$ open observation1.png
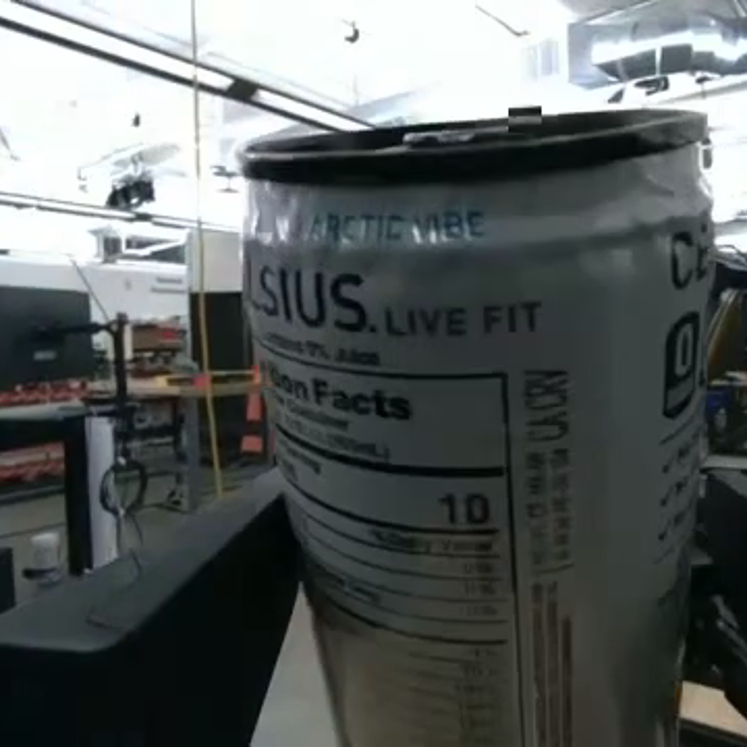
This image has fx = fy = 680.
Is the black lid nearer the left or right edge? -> right
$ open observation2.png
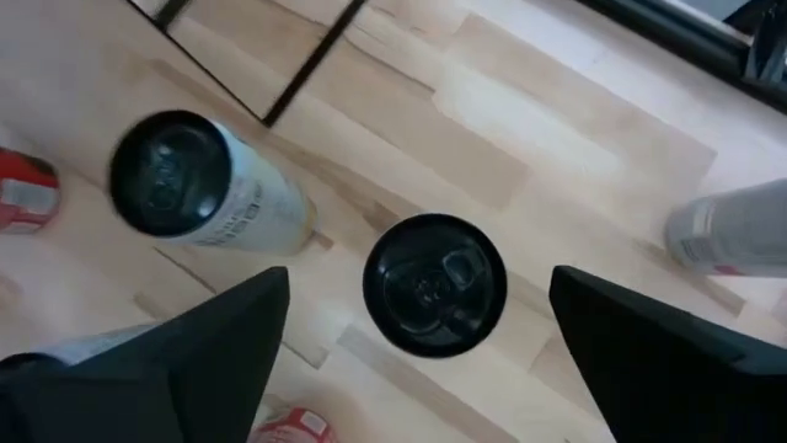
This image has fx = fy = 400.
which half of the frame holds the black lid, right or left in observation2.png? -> left
